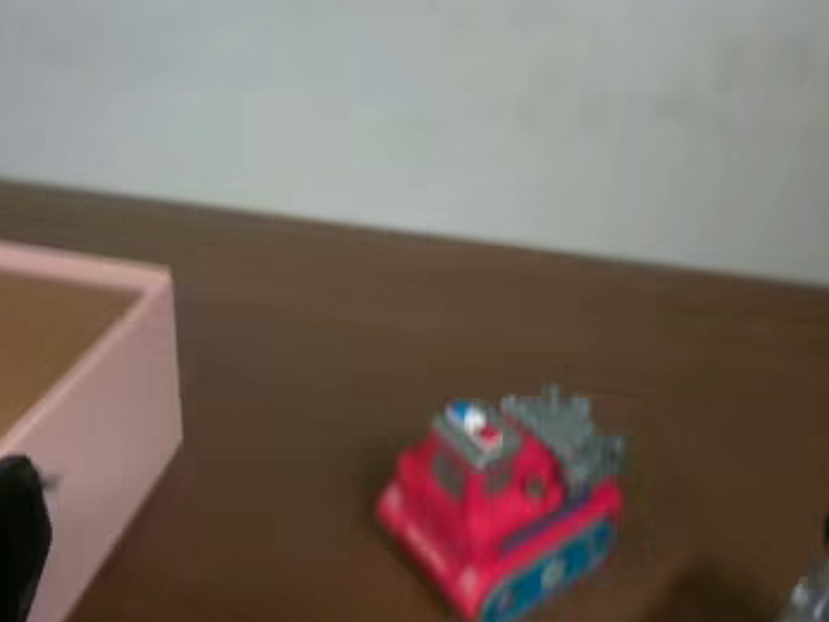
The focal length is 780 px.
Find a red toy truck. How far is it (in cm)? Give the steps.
Pixel: (503, 494)
Endpoints: (428, 568), (592, 423)
Span in pixels = √((592 − 428)² + (568 − 423)²) = 219 px
Physical span ≈ 9.6 cm
Depth = focal length × physical span / span in pixels = 780 × 9.6 / 219 = 34.2 cm
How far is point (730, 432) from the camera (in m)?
0.447
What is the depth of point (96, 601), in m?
0.319
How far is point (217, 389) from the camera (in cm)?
45.0
